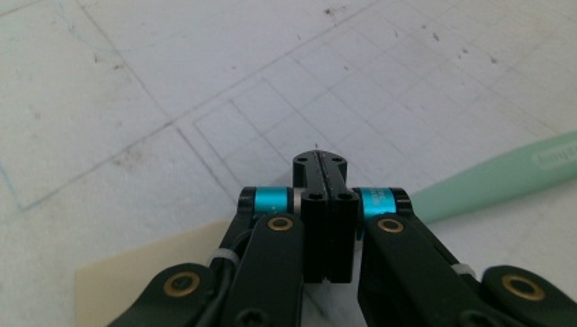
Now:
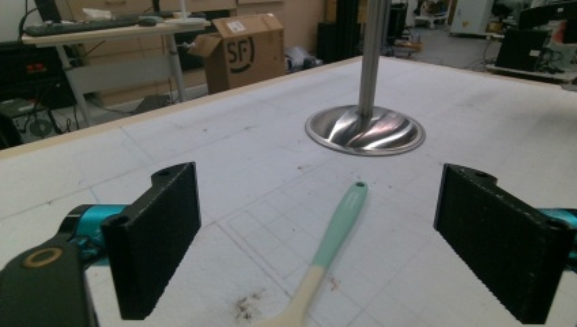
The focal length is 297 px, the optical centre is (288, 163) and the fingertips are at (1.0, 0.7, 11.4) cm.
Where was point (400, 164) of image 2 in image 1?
[514, 11]
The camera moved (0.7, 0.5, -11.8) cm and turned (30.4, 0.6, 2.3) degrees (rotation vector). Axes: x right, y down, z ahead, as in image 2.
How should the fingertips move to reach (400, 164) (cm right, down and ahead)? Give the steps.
In image 1: (514, 11)
Lens distortion: small
With the camera's turn undone = (514, 11) rotated by (-30.4, -0.6, -2.3) degrees = (481, 173)
Disparity in x = 481 − 400 = 81 px
Pixels from centre = 481 − 288 = 193 px
Depth = (focal length × move right − pixels from centre × move ahead) ÷ disparity = (297 × 0.7 − 193 × (-11.8)) ÷ 81 = (207.9 − (-2277.4)) ÷ 81 = 2485.3 ÷ 81 = 30.7 cm
Right of the camera = (x − centre x) × depth ÷ focal length = (400 − 288) × 30.7 ÷ 297 = 11.6 cm
Down from the camera = (y − centre y) × depth ÷ focal length = (164 − 163) × 30.7 ÷ 297 = 0.1 cm
Offset = (right, down, depth) − fingertips = (11.6, 0.1, 30.7) − (1.0, 0.7, 11.4) = (10.6, -0.6, 19.3) cm
Between the fingers? no
